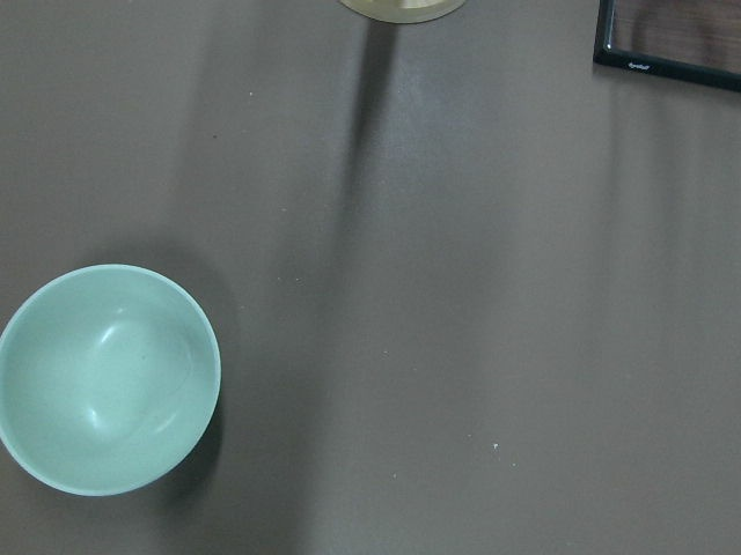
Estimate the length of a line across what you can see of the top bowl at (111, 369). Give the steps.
Actual size ≈ 13.5 cm
Edge pixels: (109, 265), (109, 494)
Apparent size = 494 - 265 = 229 px
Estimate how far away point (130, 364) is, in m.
0.370
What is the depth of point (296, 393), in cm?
37.6
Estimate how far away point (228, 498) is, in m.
0.362
